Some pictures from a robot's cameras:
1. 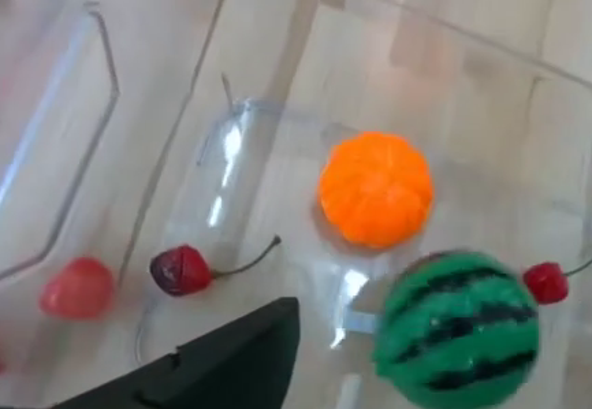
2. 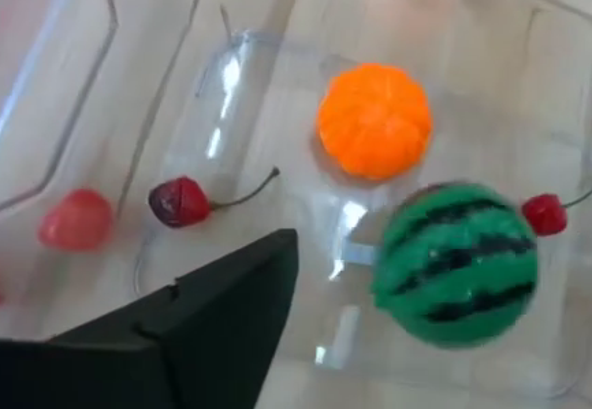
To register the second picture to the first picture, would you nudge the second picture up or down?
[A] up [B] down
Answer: [B]
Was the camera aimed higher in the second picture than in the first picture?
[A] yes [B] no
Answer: [B]
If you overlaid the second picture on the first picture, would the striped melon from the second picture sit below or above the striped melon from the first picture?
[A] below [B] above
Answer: [B]
